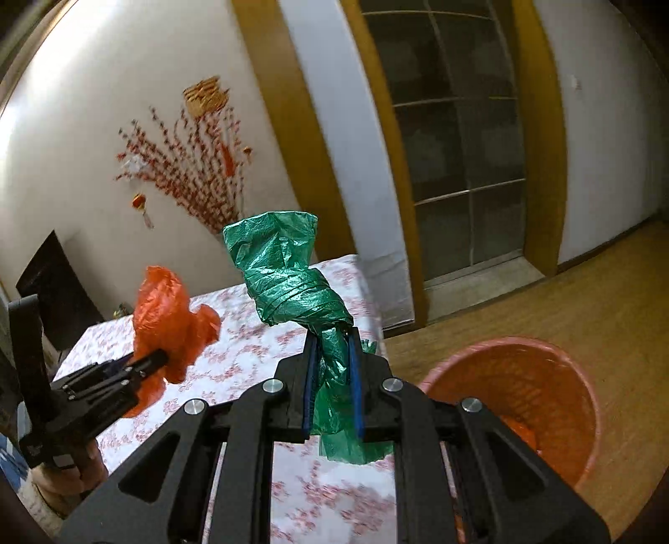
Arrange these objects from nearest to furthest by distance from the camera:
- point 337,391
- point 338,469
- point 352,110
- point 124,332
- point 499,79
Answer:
point 337,391 → point 338,469 → point 124,332 → point 352,110 → point 499,79

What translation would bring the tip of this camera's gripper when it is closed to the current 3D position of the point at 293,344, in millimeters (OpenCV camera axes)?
(-69, 83, 286)

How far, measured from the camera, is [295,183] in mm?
882

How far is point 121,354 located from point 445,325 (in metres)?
1.408

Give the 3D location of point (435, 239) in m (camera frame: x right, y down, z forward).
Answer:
(0.577, -0.183, 1.383)

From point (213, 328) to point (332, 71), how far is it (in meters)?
0.870

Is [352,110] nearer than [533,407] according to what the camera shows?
No

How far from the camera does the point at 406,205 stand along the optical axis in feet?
3.121

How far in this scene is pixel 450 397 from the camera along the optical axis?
34.3 cm

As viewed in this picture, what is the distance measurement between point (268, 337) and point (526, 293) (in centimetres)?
148.3

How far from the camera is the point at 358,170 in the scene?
34.86 inches

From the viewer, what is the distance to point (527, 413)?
11.96 inches

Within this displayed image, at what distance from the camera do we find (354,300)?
0.470 meters

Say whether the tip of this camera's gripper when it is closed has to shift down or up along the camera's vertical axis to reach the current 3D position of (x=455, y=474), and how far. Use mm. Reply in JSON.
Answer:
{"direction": "down", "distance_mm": 23}

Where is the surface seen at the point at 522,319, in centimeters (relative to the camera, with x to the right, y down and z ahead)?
(100.2, 25.2, 109.3)

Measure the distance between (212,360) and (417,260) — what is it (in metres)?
0.909

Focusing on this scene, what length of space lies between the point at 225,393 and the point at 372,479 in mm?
260

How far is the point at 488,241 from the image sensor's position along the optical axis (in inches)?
55.79

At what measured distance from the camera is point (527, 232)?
135.4 cm

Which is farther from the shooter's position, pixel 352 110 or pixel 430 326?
pixel 430 326

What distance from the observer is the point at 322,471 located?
0.740 feet

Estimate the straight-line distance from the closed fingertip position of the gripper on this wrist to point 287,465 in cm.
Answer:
22.6

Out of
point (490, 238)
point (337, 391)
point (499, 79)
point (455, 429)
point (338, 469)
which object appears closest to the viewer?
point (455, 429)

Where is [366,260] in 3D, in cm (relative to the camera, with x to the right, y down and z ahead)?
(13.9, -4.8, 108.3)

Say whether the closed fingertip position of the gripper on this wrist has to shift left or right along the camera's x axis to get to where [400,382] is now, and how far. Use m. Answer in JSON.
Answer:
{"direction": "right", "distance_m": 0.021}

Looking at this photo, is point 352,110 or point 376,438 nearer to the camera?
point 376,438

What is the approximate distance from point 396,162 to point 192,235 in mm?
868
